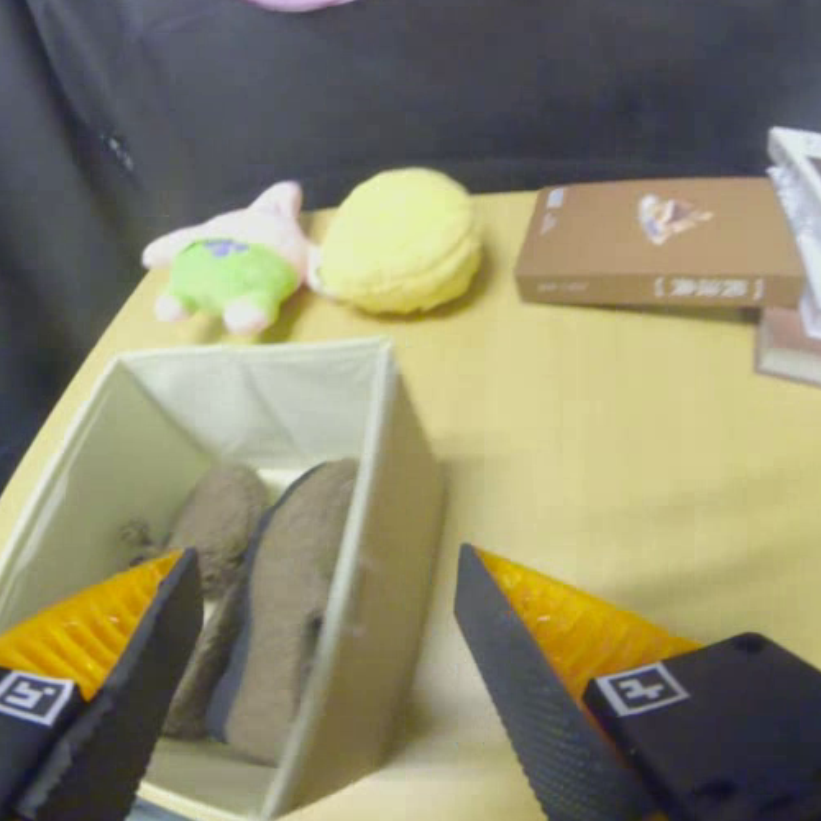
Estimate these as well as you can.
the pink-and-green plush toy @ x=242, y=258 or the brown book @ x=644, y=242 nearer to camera The brown book
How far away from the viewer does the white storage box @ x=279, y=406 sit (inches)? About 13.2 in
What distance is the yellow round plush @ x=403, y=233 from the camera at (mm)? About 475 mm
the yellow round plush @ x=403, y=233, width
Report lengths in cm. About 14.7 cm
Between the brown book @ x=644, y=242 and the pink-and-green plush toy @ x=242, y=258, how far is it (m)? About 0.392 m
